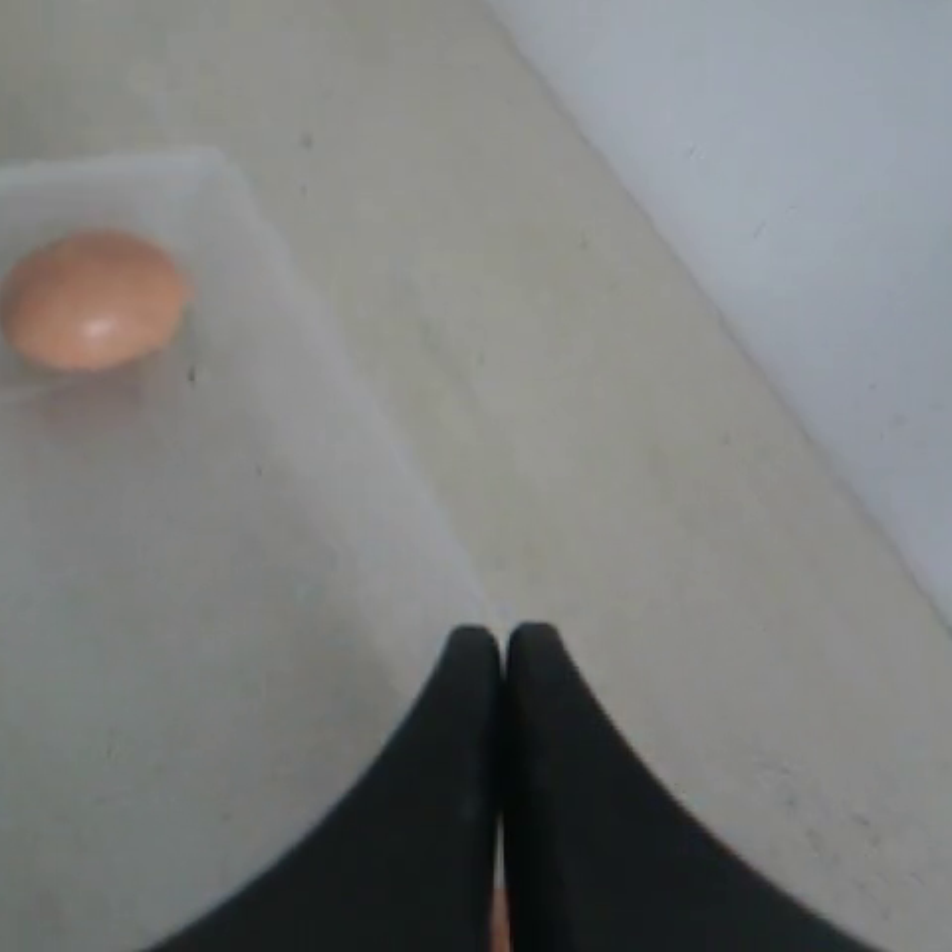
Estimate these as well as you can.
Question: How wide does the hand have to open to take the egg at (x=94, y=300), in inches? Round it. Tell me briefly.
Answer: From the image, the width of the egg at (x=94, y=300) is estimated at 2 inches.

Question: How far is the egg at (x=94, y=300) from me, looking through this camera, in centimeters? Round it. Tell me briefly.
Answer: The camera is separated from the egg at (x=94, y=300) by 30 centimeters.

